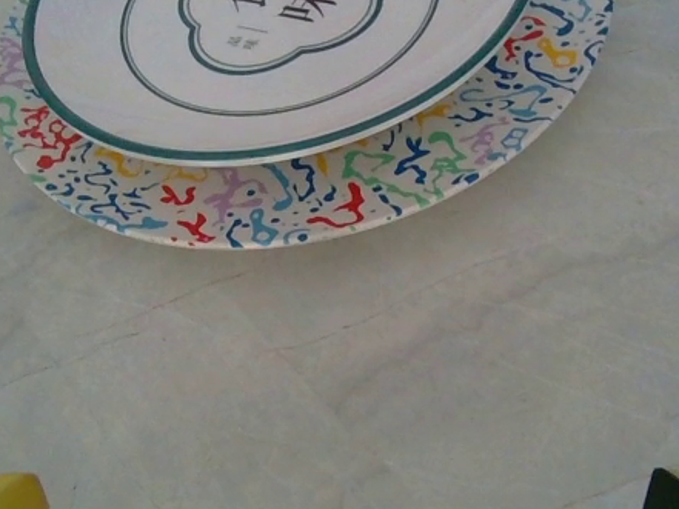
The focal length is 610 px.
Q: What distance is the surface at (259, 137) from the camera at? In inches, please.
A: Around 8 inches.
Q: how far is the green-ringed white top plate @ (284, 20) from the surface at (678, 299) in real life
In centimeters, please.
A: Around 18 centimeters.
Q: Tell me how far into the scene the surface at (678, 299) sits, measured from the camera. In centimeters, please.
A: Around 18 centimeters.
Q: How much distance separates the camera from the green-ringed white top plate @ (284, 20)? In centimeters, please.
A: Around 25 centimeters.
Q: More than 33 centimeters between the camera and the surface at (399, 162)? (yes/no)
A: No.
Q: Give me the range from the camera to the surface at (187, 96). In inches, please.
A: Around 9 inches.
